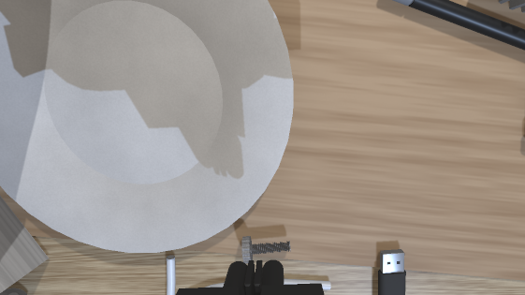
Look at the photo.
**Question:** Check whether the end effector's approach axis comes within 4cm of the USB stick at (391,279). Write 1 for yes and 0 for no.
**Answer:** 0

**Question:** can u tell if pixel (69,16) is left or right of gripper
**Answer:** Left.

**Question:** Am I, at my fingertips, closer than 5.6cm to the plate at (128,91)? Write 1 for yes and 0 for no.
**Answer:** 0

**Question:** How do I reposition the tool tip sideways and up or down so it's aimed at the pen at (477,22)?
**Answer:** 10cm right and 10cm up.

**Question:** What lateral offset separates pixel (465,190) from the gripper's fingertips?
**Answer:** 11cm right.

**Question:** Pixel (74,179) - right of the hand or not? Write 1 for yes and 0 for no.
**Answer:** 0

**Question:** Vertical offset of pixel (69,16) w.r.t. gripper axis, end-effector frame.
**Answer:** 11cm up.

